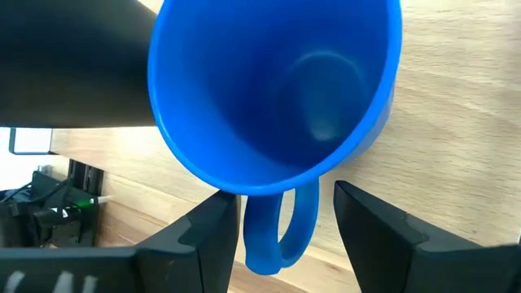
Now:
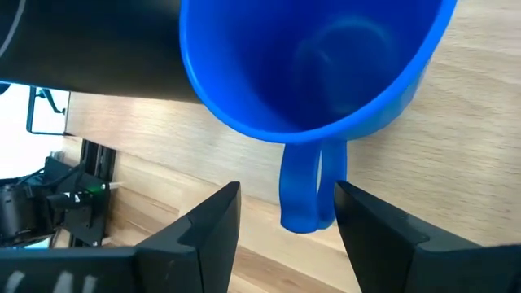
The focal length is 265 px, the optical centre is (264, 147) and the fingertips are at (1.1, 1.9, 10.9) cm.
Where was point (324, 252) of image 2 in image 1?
[313, 265]
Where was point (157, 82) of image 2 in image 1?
[133, 115]
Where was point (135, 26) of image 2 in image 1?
[105, 65]
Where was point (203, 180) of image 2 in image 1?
[185, 199]
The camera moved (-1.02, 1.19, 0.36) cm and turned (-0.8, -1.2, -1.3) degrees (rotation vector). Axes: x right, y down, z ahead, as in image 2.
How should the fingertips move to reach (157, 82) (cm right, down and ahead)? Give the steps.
Match in image 1: (133, 115)
Lens distortion: small
With the camera's turn undone = (133, 115) rotated by (0.8, 1.2, 1.3) degrees = (140, 109)
Disparity in y = 109 − 82 = 27 px
Pixels from centre = 109 − 147 = -38 px
Depth = (focal length × move down − pixels from centre × move ahead) / disparity = (265 × 1.19 − (-38) × 0.36) / 27 = (315.35 − (-13.68)) / 27 = 329.03 / 27 = 12.2 cm
Right of the camera = (x − centre x) × depth / focal length = (157 − 264) × 12.2 / 265 = -4.9 cm
Down from the camera = (y − centre y) × depth / focal length = (82 − 147) × 12.2 / 265 = -3.0 cm
From the fingertips = (right, down, depth) − fingertips = (-4.9, -3.0, 12.2) − (1.1, 1.9, 10.9) = (-6.0, -4.9, 1.3) cm
If I closed now, would that point be between the fingertips? no
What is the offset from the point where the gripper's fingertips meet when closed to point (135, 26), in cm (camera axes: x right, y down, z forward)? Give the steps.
Match in image 1: (105, 65)
Lens distortion: small
With the camera's turn undone = (105, 65) rotated by (0.8, 1.2, 1.3) degrees = (114, 58)
Disparity in y = 58 − 26 = 32 px
Pixels from centre = 58 − 147 = -89 px
Depth = (focal length × move down − pixels from centre × move ahead) / disparity = (265 × 1.19 − (-89) × 0.36) / 32 = (315.35 − (-32.04)) / 32 = 347.39 / 32 = 10.9 cm
Right of the camera = (x − centre x) × depth / focal length = (135 − 264) × 10.9 / 265 = -5.3 cm
Down from the camera = (y − centre y) × depth / focal length = (26 − 147) × 10.9 / 265 = -5.0 cm
From the fingertips = (right, down, depth) − fingertips = (-5.3, -5.0, 10.9) − (1.1, 1.9, 10.9) = (-6.4, -6.9, 0.0) cm
If I closed now, would that point be between the fingertips? no
